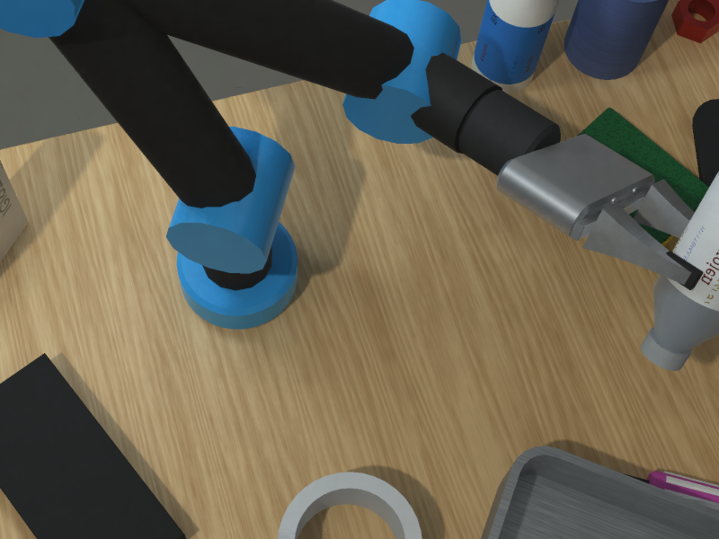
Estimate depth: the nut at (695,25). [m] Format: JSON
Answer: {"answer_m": 1.004}
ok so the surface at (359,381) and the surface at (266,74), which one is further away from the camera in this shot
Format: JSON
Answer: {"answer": "surface at (266,74)"}
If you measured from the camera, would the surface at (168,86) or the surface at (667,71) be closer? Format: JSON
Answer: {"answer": "surface at (168,86)"}
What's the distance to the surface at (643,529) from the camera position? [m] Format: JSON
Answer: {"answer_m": 0.825}
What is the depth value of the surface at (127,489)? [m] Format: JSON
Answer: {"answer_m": 0.796}
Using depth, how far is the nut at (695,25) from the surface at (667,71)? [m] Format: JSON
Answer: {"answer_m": 0.048}
